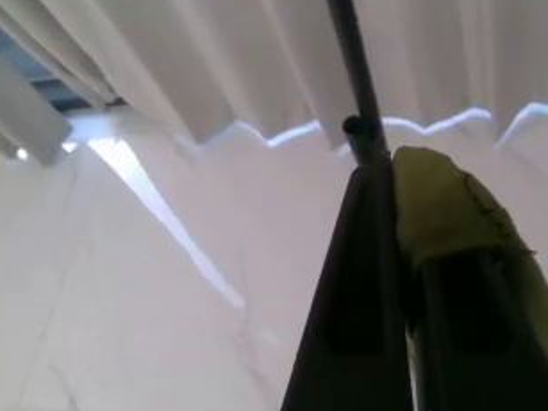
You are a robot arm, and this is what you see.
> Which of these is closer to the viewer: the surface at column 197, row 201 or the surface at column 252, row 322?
The surface at column 252, row 322.
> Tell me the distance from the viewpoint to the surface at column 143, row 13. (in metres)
About 1.33 m.
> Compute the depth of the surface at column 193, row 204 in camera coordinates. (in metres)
About 1.58 m.
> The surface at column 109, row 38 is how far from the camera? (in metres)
About 1.42 m.
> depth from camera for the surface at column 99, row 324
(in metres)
About 1.49 m.
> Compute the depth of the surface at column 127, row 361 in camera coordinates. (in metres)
About 1.41 m.
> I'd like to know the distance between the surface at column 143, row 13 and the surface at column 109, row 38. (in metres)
About 0.14 m.
